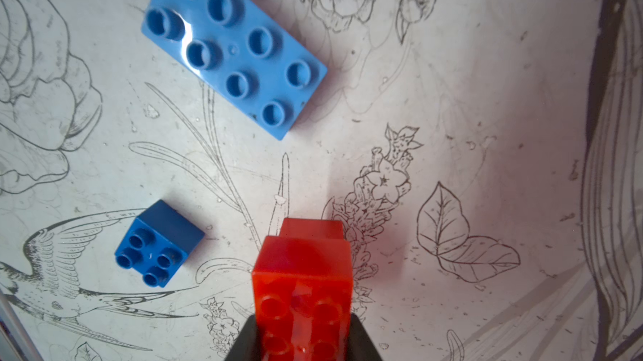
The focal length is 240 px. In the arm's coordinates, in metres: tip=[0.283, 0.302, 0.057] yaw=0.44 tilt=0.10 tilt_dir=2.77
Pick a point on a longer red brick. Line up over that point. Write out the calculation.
Longer red brick: pixel (303, 308)
Where the gripper would land: (303, 329)
Error right in the picture ≈ 0.000 m
Error up in the picture ≈ 0.020 m
Picture right, in the arm's axes = (cos(yaw), sin(yaw)) = (cos(0.44), sin(0.44)) = (0.905, 0.426)
Picture up, in the arm's axes = (-sin(yaw), cos(yaw)) = (-0.426, 0.905)
Move = error right × picture right + error up × picture up = 0.000 × (0.905, 0.426) + 0.020 × (-0.426, 0.905) = (-0.009, 0.018) m
Goal = tip + move = (0.283, 0.302) + (-0.009, 0.018) = (0.274, 0.320) m
Distance to move = √((-0.009)² + 0.018²) = 0.02012 m
Lined up to begin with (within 0.02 m)? 0.02012 ≥ 0.02, so no
